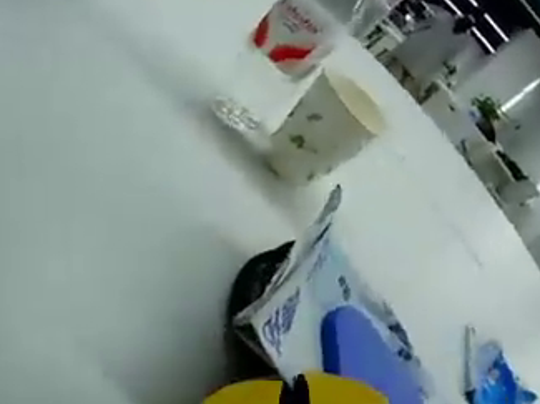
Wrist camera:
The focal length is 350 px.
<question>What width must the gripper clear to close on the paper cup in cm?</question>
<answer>5.4 centimeters</answer>
